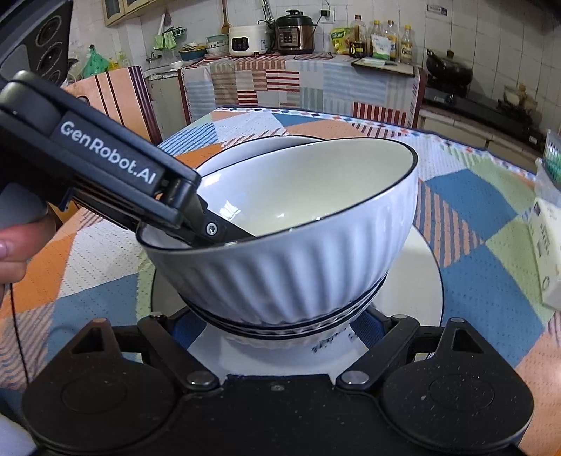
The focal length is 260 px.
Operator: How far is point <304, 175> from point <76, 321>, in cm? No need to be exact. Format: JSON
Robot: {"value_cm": 27}
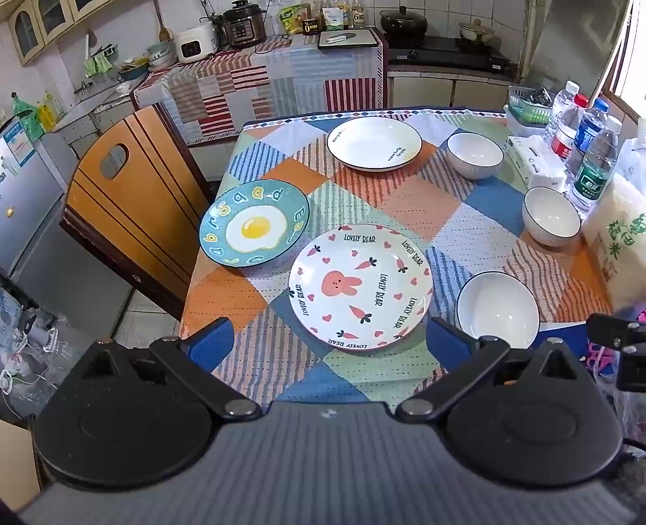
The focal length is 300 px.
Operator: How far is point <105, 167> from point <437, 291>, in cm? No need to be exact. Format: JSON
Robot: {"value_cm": 68}
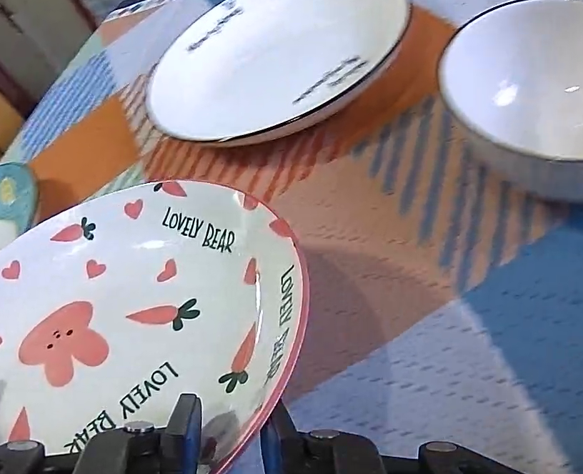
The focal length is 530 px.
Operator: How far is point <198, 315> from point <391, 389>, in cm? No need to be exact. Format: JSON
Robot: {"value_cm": 9}
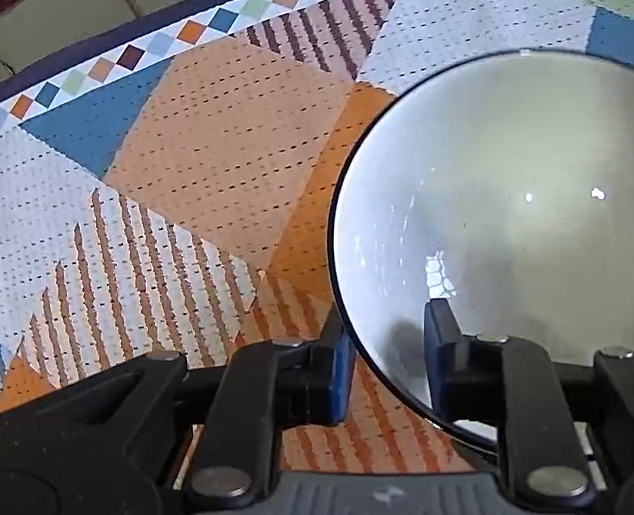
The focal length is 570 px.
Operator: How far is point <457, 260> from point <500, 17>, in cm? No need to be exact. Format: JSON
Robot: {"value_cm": 22}
